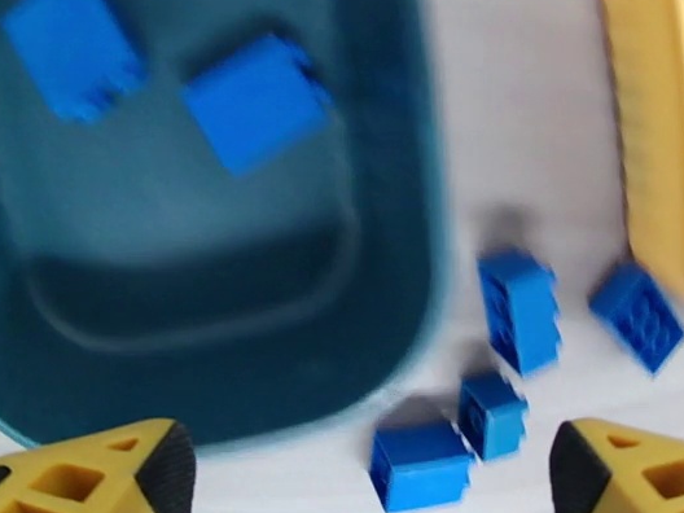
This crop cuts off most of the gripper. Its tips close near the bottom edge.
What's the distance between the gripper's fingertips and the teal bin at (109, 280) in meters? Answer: 0.141
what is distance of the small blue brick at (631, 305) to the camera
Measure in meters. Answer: 0.241
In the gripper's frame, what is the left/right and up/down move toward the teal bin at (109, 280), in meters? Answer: 0.095 to the left / 0.031 down
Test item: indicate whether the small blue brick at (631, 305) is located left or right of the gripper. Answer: right
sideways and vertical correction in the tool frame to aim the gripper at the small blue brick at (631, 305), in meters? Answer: 0.137 to the right / 0.072 down
